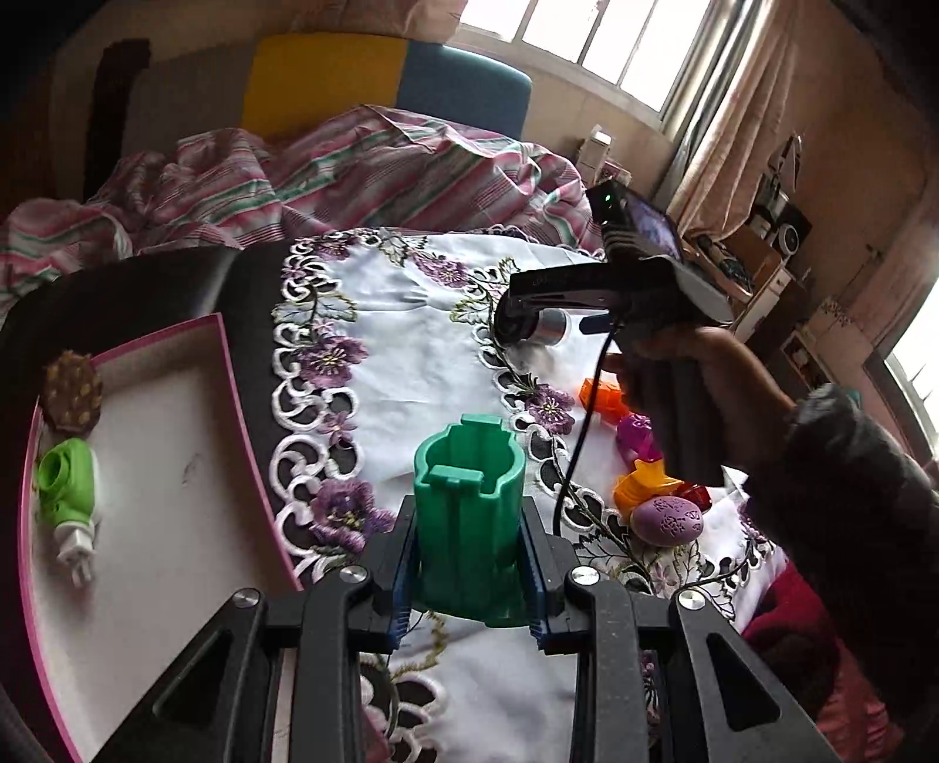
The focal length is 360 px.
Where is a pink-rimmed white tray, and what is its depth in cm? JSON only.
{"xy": [187, 531], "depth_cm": 15.3}
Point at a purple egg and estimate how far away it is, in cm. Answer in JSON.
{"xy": [666, 520], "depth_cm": 23.0}
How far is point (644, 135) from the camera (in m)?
1.10
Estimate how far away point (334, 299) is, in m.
0.32
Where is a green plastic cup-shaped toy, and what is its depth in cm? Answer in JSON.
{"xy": [470, 526], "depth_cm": 8.4}
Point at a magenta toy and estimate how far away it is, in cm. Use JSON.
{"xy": [634, 433], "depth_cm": 29.3}
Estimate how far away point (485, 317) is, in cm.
36.7
